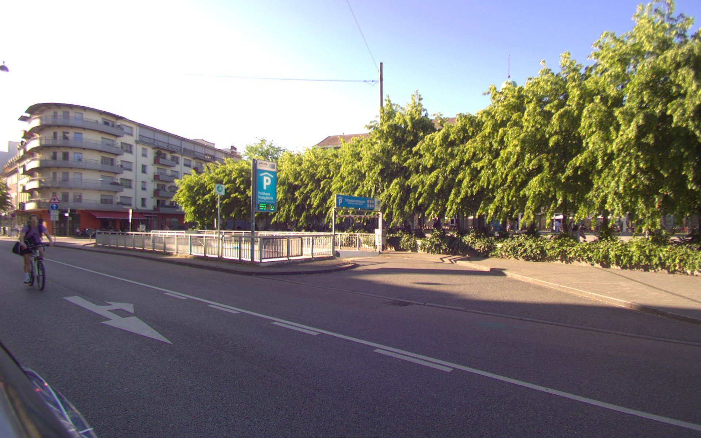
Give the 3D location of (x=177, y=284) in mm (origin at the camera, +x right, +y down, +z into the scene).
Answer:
(-4545, 1751, 9885)

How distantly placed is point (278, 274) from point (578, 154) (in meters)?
11.9

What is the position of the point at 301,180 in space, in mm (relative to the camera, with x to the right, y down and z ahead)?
(-3429, -2809, 28459)

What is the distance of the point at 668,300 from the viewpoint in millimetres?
7179

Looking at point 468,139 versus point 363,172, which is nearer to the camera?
point 468,139

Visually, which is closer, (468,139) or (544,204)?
(544,204)

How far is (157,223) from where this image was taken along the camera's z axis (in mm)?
65254

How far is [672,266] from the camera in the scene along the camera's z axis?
1083 cm

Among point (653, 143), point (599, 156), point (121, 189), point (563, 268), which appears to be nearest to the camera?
point (653, 143)

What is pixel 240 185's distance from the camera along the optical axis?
33391 millimetres

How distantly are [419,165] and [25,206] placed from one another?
64.9 meters

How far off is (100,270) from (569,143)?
17.0 meters

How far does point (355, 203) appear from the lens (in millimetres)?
17610

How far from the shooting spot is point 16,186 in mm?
68375

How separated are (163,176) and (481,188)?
2568 inches

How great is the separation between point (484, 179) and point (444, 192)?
230 cm

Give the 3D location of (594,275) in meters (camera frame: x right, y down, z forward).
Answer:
(7.24, 1.61, 10.54)

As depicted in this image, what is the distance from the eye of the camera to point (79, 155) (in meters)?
52.6

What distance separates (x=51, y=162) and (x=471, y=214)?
188ft

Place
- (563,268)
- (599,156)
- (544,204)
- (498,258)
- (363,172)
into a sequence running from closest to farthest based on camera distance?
(599,156)
(563,268)
(544,204)
(498,258)
(363,172)

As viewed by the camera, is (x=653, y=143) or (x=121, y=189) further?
(x=121, y=189)

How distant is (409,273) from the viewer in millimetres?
12141

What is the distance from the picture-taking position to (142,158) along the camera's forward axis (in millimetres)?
62528
